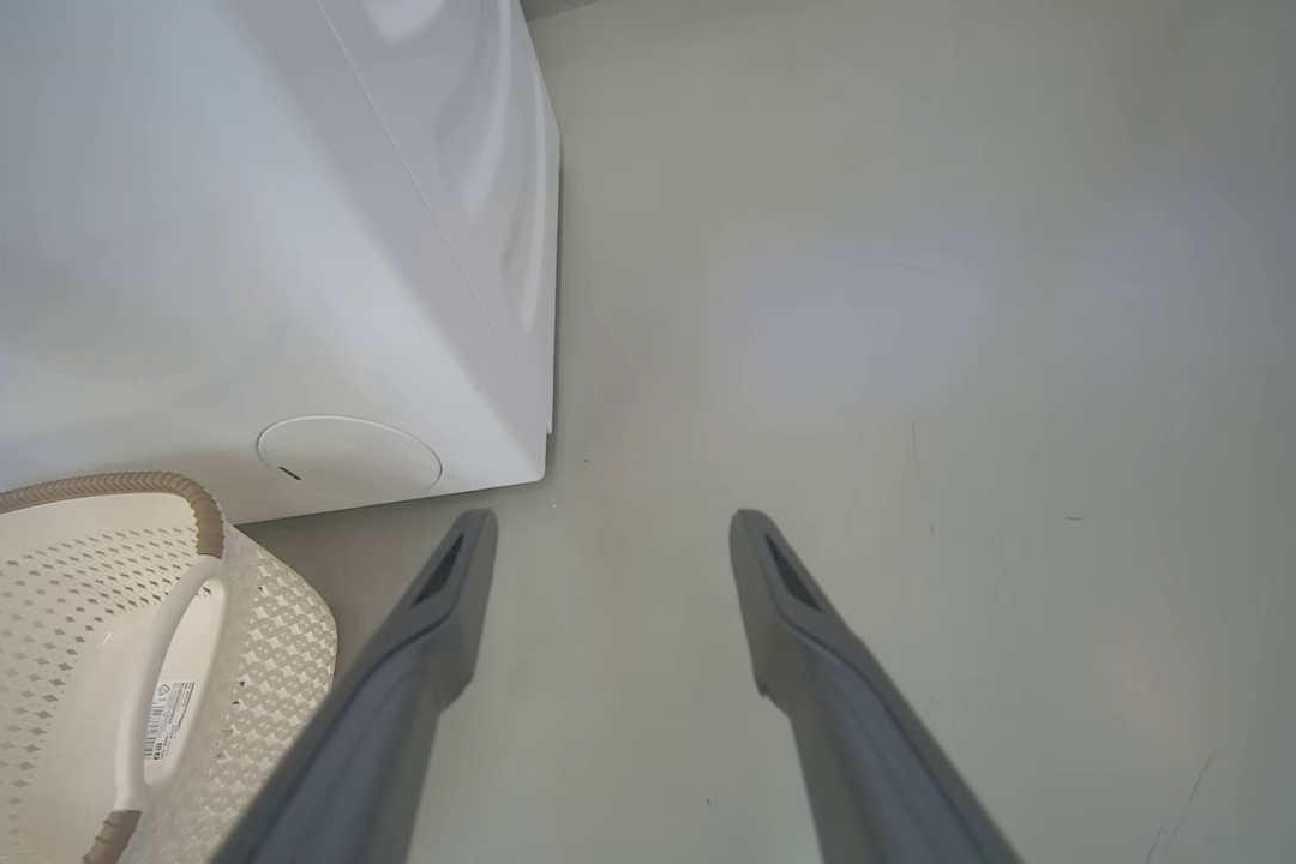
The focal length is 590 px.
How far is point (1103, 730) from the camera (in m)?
0.263
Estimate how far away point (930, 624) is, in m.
0.306
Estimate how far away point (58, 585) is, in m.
0.406
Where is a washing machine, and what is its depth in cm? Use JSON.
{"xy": [187, 240], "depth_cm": 21.8}
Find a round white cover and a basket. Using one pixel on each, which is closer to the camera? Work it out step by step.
Round white cover: pixel (349, 454), depth: about 35.3 cm
Basket: pixel (43, 649), depth: about 41.3 cm
Compare the depths: 35.3 < 41.3
Closer: round white cover
